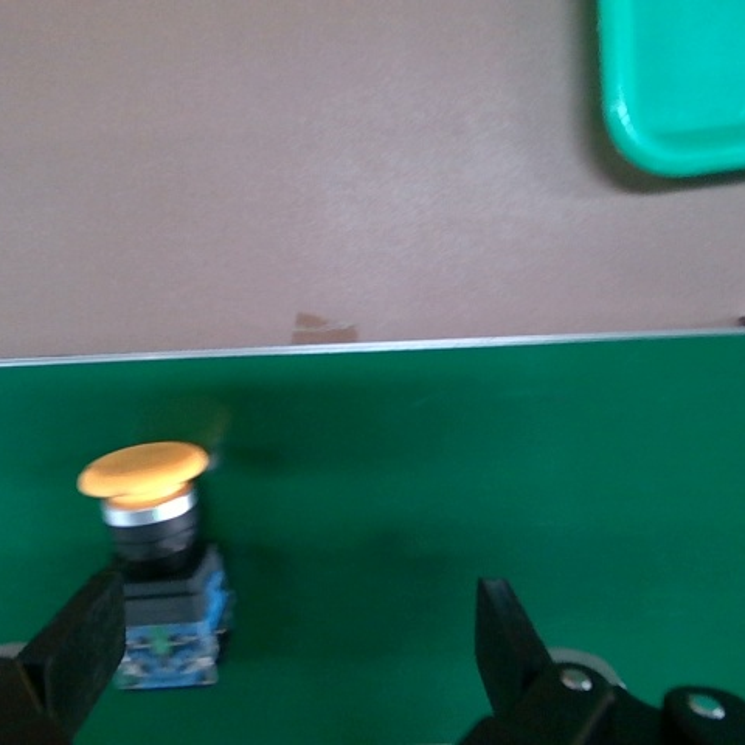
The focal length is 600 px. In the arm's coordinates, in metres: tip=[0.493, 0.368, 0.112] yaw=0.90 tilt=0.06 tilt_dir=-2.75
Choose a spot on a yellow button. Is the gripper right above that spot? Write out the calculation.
Yellow button: at (140, 477)
Where the gripper would land: (320, 531)
Offset right in the image ≈ -0.055 m
Offset up in the image ≈ 0.027 m
Image right, in the arm's axes = (cos(yaw), sin(yaw)) = (cos(0.90), sin(0.90)) = (0.622, 0.783)
Image up, in the arm's axes = (-sin(yaw), cos(yaw)) = (-0.783, 0.622)
Move = offset right × image right + offset up × image up = -0.055 × (0.622, 0.783) + 0.027 × (-0.783, 0.622) = (-0.055, -0.026) m
New position = tip + move = (0.493, 0.368) + (-0.055, -0.026) = (0.438, 0.342) m
Length of the move = √((-0.055)² + (-0.026)²) = 0.061 m
Lined up (within 0.02 m)? 0.061 ≥ 0.02, so no
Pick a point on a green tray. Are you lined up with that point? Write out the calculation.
Green tray: at (722, 84)
Where the gripper would land: (320, 531)
Offset right in the image ≈ 0.170 m
Offset up in the image ≈ 0.173 m
Image right, in the arm's axes = (cos(yaw), sin(yaw)) = (cos(0.90), sin(0.90)) = (0.622, 0.783)
Image up, in the arm's axes = (-sin(yaw), cos(yaw)) = (-0.783, 0.622)
Move = offset right × image right + offset up × image up = 0.170 × (0.622, 0.783) + 0.173 × (-0.783, 0.622) = (-0.030, 0.241) m
New position = tip + move = (0.493, 0.368) + (-0.030, 0.241) = (0.463, 0.609) m
Length of the move = √((-0.030)² + 0.241²) = 0.243 m
Lined up (within 0.02 m)? 0.243 ≥ 0.02, so no
